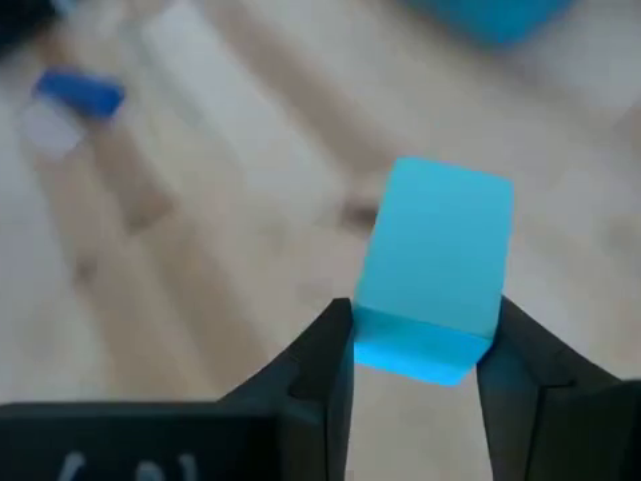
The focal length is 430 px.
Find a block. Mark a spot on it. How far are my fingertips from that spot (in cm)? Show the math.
Where the fingertips would meet: at (396, 316), depth: about 10.9 cm
Block: at (429, 287), depth: about 9.5 cm
Ahead = object depth - fingertip depth = 9.5 - 10.9 = -1.4 cm
Right of the fingertips: about 0.6 cm
Down from the fingertips: about -0.9 cm
Straight-line distance = sqrt(ahead^2 + right^2 + down^2) = sqrt((-1.4)^2 + 0.6^2 + (-0.9)^2) = 1.8 cm
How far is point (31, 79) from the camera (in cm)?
40.9
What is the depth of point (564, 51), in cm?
29.0
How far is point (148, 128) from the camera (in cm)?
34.4
